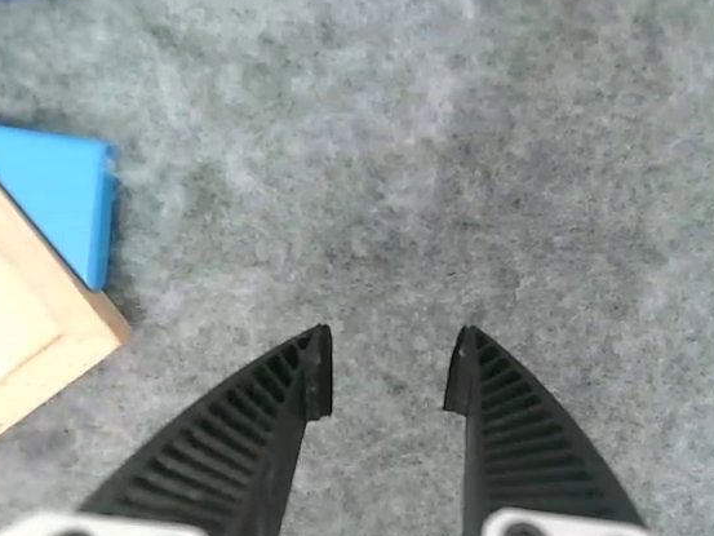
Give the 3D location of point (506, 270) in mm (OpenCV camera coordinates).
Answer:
(37, 1, 147)

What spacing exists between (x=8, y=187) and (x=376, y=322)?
0.091 m

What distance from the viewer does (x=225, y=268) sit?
0.144 meters

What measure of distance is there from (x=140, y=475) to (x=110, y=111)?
0.299ft

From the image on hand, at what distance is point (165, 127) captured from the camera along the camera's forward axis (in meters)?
0.138

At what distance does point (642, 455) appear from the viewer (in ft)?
0.512

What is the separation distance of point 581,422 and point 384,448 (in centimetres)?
5.2

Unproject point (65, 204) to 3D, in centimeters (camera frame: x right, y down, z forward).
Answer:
(-6.7, -1.5, 13.4)

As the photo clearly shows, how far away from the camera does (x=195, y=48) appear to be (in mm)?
136

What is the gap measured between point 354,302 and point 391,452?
0.040 meters

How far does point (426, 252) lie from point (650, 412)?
72 mm

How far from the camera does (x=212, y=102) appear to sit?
0.137 meters

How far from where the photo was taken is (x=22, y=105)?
0.137 m

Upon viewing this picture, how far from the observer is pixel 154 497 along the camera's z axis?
0.078 metres

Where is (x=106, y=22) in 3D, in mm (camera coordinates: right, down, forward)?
(-58, -57, 134)

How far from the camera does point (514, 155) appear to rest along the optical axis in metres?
0.142

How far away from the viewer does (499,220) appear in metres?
0.145

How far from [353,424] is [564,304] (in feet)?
0.202
